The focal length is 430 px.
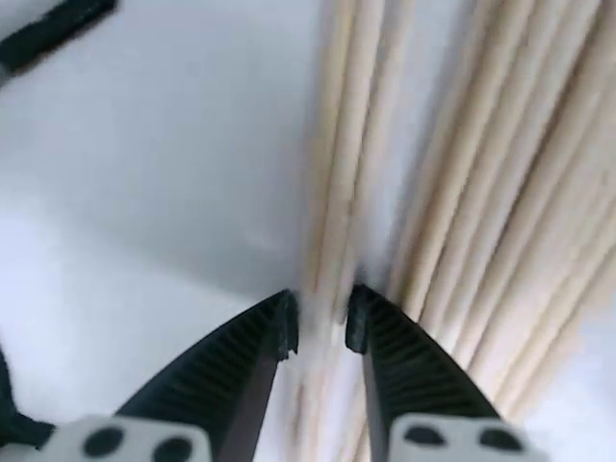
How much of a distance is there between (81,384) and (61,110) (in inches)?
3.63

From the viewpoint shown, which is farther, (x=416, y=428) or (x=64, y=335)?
(x=64, y=335)

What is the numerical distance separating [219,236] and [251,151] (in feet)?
0.091

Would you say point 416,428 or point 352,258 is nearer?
point 416,428

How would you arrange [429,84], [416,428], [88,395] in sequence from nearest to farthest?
1. [416,428]
2. [429,84]
3. [88,395]

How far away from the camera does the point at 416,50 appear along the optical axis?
10.2 cm

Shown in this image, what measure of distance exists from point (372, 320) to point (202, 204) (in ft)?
0.188

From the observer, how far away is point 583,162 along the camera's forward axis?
11.1 centimetres

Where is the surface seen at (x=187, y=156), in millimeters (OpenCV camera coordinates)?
(-35, -20, 116)

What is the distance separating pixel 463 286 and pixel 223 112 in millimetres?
84

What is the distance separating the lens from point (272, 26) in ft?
0.344

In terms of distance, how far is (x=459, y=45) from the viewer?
0.334 feet

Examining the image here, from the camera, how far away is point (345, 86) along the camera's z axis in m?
0.104

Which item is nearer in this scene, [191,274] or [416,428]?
[416,428]

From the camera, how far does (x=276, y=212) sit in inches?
5.02

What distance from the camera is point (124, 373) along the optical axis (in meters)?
0.147

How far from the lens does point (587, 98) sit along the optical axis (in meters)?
0.104

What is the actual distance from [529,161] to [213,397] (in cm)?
9.4

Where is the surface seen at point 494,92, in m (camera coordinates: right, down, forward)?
(0.042, -0.033, 0.104)

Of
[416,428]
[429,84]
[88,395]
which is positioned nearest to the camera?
[416,428]

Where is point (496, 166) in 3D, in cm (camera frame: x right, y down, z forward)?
(4.6, -1.6, 11.2)

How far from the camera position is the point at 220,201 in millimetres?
124

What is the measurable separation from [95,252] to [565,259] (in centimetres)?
13.5
